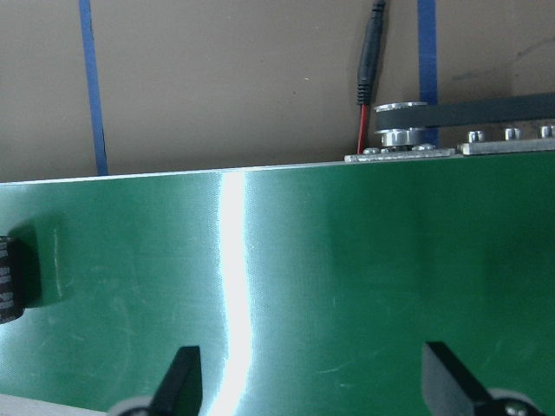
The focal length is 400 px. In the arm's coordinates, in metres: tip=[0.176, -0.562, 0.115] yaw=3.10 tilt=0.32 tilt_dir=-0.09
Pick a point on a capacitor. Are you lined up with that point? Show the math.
Capacitor: pixel (10, 282)
Where the gripper would land: (332, 317)
Offset right in the picture ≈ -0.203 m
Offset up in the picture ≈ 0.009 m
Picture right, in the arm's axes = (cos(yaw), sin(yaw)) = (cos(3.10), sin(3.10)) = (-0.999, 0.042)
Picture up, in the arm's axes = (-sin(yaw), cos(yaw)) = (-0.042, -0.999)
Move = offset right · picture right + offset up · picture up = -0.203 · (-0.999, 0.042) + 0.009 · (-0.042, -0.999) = (0.202, -0.018) m
New position = tip + move = (0.176, -0.562) + (0.202, -0.018) = (0.378, -0.580) m
Length of the move = √(0.202² + (-0.018)²) = 0.203 m
Lined up (within 0.02 m)? 0.203 ≥ 0.02, so no
